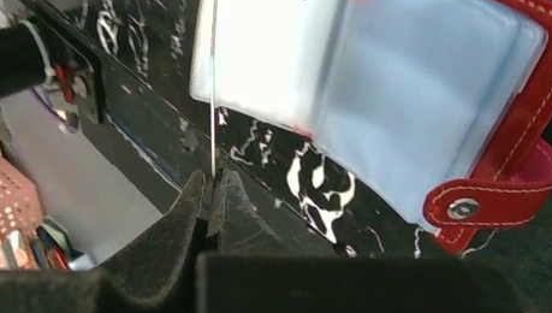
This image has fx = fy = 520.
how about the surface at (98, 39), is it farther than 0.9 metres from the camera
Reply YES or NO.
NO
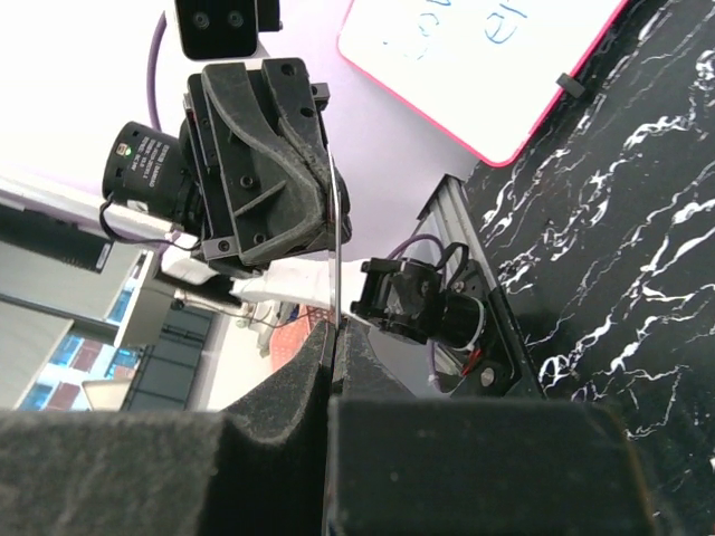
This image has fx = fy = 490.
how about the surface at (51, 21), is it farther than 0.3 metres from the camera
Reply YES or NO.
YES
